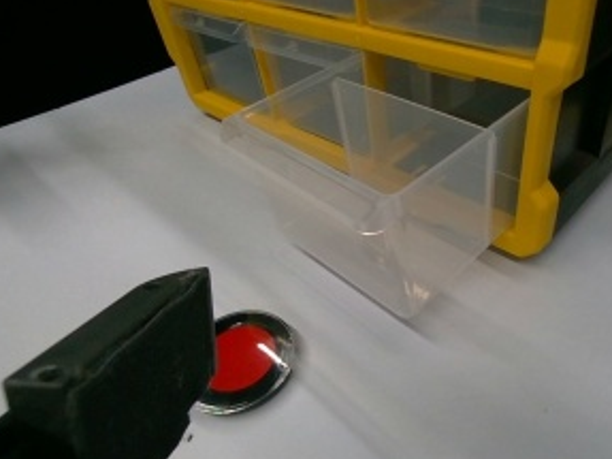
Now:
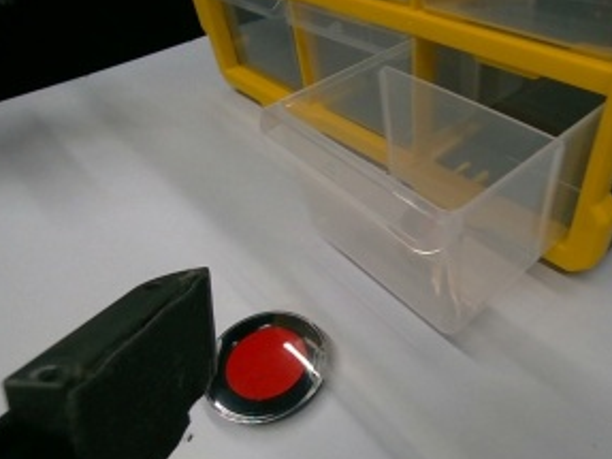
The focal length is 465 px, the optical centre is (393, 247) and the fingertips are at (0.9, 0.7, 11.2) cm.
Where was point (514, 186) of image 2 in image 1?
[455, 177]
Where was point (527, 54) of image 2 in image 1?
[462, 59]
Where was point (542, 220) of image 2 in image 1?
[486, 209]
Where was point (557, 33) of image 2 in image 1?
[488, 39]
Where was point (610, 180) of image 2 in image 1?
[546, 168]
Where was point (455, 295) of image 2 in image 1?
[405, 278]
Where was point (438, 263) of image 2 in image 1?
[383, 244]
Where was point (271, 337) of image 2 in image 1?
[243, 333]
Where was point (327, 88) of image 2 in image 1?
[283, 101]
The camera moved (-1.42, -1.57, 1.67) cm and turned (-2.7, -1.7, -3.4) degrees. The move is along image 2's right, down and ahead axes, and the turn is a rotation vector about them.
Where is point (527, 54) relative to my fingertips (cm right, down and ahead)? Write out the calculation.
Match in image 1: (462, 59)
Lens distortion: small
Without the rotation = (462, 59) rotated by (2.7, 1.7, 3.4) degrees = (490, 37)
Disparity in x = 490 − 527 = -37 px
Pixels from centre = 490 − 393 = 97 px
Depth = (focal length × move right − pixels from centre × move ahead) ÷ disparity = (465 × (-1.42) − 97 × 1.67) ÷ (-37) = (-660.3 − 161.99) ÷ (-37) = -822.29 ÷ (-37) = 22.2 cm
Right of the camera = (x − centre x) × depth ÷ focal length = (527 − 393) × 22.2 ÷ 465 = 6.4 cm
Down from the camera = (y − centre y) × depth ÷ focal length = (54 − 247) × 22.2 ÷ 465 = -9.2 cm
Offset = (right, down, depth) − fingertips = (6.4, -9.2, 22.2) − (0.9, 0.7, 11.2) = (5.5, -9.9, 11.0) cm
Would the fingertips close on that exact spot? no
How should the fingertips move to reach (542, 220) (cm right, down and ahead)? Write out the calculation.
Match in image 1: (486, 209)
Lens distortion: small
Without the rotation = (486, 209) rotated by (2.7, 1.7, 3.4) degrees = (504, 193)
Disparity in x = 504 − 542 = -38 px
Pixels from centre = 504 − 393 = 111 px
Depth = (focal length × move right − pixels from centre × move ahead) ÷ disparity = (465 × (-1.42) − 111 × 1.67) ÷ (-38) = (-660.3 − 185.37) ÷ (-38) = -845.67 ÷ (-38) = 22.3 cm
Right of the camera = (x − centre x) × depth ÷ focal length = (542 − 393) × 22.3 ÷ 465 = 7.1 cm
Down from the camera = (y − centre y) × depth ÷ focal length = (220 − 247) × 22.3 ÷ 465 = -1.3 cm
Offset = (right, down, depth) − fingertips = (7.1, -1.3, 22.3) − (0.9, 0.7, 11.2) = (6.2, -2.0, 11.1) cm
Would the fingertips close on that exact spot? no
